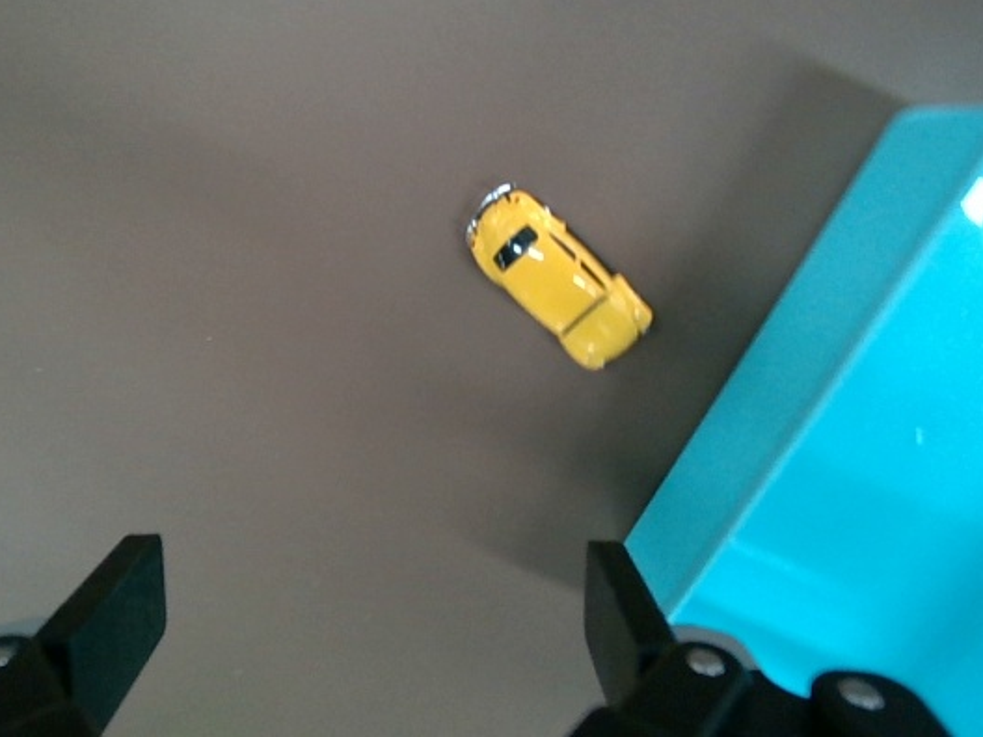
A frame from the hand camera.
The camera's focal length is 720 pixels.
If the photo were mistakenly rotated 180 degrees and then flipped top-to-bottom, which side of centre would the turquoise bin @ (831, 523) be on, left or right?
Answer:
left
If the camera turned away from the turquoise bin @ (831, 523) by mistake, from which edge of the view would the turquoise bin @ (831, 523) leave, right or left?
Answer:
right
